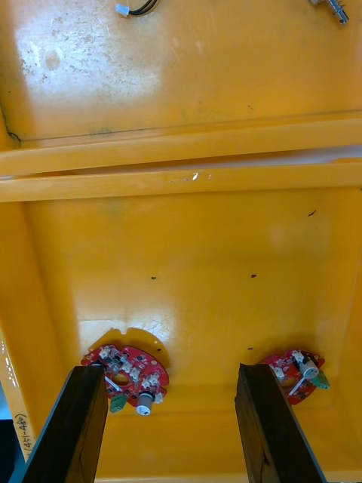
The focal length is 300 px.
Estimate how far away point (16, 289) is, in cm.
24.8
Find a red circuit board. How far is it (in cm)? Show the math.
Location: (141, 371)
Edges: (82, 359), (162, 386)
Span in pixels = √((162 - 82)² + (386 - 359)²) = 84 px
Real span ≈ 8.9 cm
Distance = focal length · real span / span in pixels = 300 · 8.9 / 84 = 31.8 cm
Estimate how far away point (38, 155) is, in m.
0.180
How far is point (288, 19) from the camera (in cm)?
21.1
